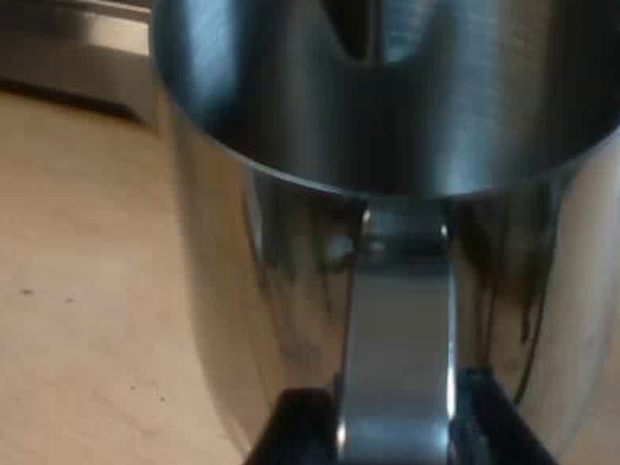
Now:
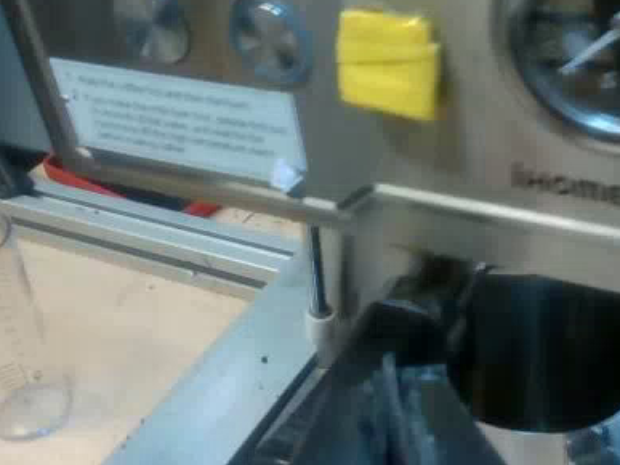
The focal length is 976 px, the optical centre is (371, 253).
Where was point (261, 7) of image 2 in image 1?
out of view
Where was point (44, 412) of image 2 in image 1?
out of view
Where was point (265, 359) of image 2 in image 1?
out of view
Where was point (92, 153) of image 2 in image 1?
out of view
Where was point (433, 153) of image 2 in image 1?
out of view
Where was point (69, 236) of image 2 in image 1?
out of view
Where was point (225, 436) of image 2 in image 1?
out of view
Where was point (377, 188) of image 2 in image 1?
out of view
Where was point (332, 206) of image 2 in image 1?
out of view
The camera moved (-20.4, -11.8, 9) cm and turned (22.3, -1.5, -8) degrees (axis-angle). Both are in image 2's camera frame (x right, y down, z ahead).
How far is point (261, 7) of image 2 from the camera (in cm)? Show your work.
Match in image 1: out of view, so can't triangulate
Depth by eye ≈ 20.3 cm
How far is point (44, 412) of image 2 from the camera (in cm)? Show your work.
Match in image 1: out of view, so can't triangulate
Depth by eye ≈ 50.9 cm
